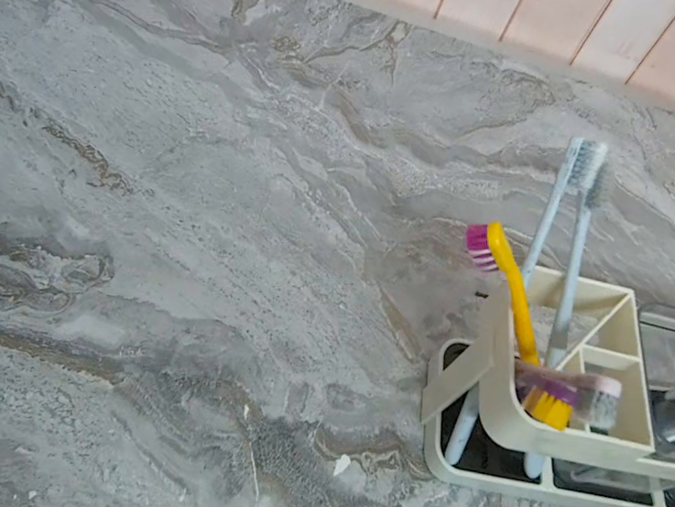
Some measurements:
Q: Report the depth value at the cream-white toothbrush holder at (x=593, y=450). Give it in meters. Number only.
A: 0.284
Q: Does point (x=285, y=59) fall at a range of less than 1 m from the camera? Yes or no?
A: yes
